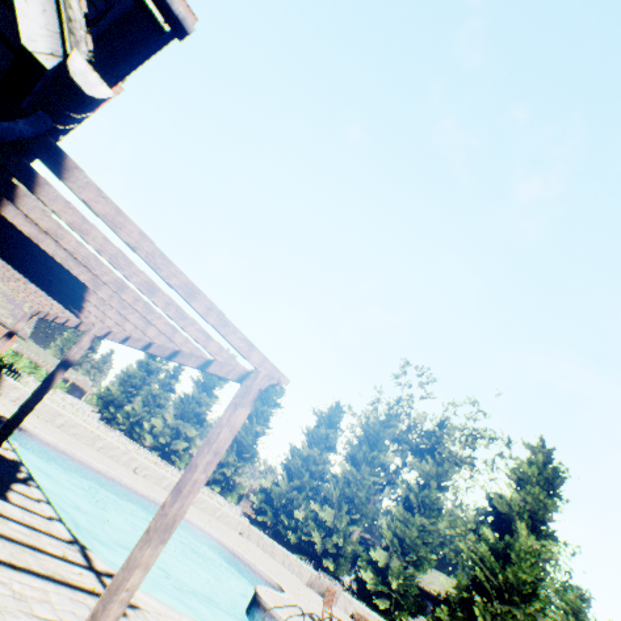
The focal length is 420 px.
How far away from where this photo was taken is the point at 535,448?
25958 millimetres

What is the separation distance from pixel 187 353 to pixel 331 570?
2722 cm

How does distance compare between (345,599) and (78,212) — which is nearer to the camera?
(78,212)

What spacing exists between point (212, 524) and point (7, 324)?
33365 millimetres

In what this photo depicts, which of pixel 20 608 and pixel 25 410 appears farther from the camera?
pixel 25 410

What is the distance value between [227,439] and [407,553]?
26.4 metres

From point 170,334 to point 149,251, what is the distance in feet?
6.87

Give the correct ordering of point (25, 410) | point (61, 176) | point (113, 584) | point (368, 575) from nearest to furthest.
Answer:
point (61, 176)
point (113, 584)
point (25, 410)
point (368, 575)

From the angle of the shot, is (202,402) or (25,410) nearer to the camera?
(25,410)

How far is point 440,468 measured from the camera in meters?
27.3

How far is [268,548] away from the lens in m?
27.5

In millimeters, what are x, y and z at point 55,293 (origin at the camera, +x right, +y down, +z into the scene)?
(-4389, -297, 7147)

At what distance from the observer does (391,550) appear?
25.8 m

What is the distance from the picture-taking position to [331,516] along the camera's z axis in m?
28.1

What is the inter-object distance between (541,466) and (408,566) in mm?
9724

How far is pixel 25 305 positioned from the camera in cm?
4621

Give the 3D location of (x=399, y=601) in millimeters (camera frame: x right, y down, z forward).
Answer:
(5113, 16761, 24693)

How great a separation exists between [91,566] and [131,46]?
7.93 meters

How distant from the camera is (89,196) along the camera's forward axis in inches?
120

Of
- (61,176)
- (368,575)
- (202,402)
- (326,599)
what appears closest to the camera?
(61,176)

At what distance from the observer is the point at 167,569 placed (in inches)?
780

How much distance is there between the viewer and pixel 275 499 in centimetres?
3113

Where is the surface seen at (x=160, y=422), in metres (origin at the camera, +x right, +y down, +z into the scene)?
(-15.04, 11.16, 42.11)
